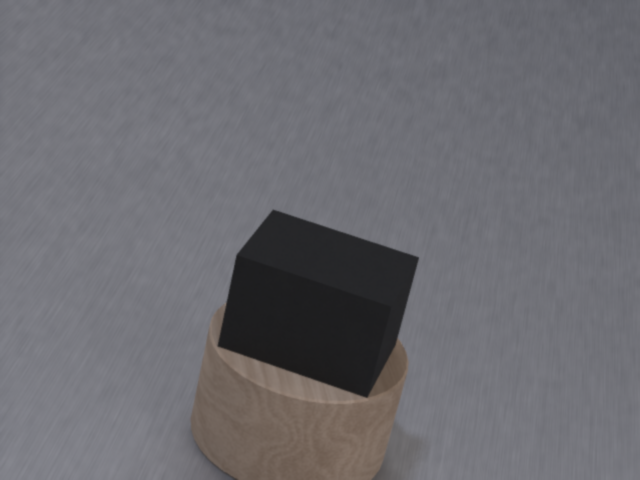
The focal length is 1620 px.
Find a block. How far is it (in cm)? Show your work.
Pixel: (317, 302)
Edge pixels: (292, 371), (338, 231)
Size in the image = sqrt((338 - 292)^2 + (371 - 231)^2) = 147 px
Physical size: about 3.8 cm
Distance = focal length * physical size / size in the image = 1620 * 3.8 / 147 = 41.9 cm
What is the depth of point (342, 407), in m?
0.389
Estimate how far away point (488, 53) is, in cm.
70.3
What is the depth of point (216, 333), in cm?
40.3
